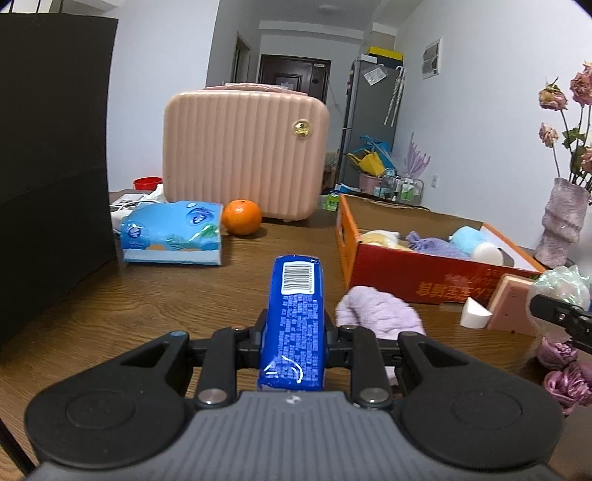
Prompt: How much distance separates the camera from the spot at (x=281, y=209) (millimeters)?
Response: 498 millimeters

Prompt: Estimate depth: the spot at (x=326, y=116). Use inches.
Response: 17.0 inches

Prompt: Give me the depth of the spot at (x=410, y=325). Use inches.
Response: 8.5 inches

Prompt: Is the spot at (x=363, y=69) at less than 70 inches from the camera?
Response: no

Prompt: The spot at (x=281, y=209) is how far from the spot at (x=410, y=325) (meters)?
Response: 0.336 meters

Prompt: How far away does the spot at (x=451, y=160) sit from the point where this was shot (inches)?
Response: 60.1 inches

